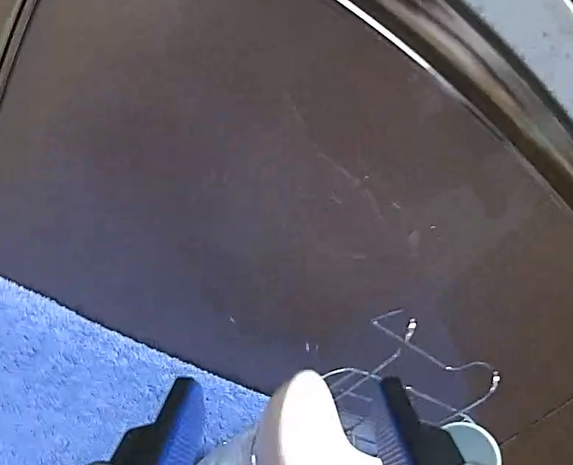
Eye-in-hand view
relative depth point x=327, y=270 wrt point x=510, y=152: 5.0 centimeters.
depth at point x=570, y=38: 18.1 centimeters.
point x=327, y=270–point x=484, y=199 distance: 10.5 centimeters.
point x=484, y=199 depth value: 24.8 centimeters.
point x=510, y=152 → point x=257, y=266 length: 16.4 centimeters.
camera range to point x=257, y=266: 27.6 centimeters.
